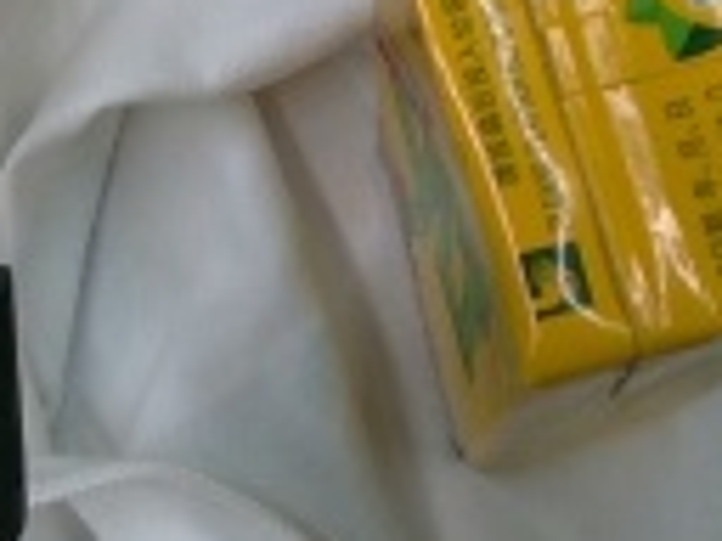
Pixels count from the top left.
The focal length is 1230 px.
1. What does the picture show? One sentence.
A yellow box with dark printing and a shiny clear wrapper lies on creased white fabric, with a dark object at the left edge.
2. For the log: distance between the carton at (617, 98) and pixel (538, 250)?
~0.018 meters
3. Give me the direct distance from pixel (657, 126) to pixel (324, 357).
~0.090 meters
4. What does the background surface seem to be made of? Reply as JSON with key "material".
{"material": "fabric"}
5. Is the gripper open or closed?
Can't tell from this view
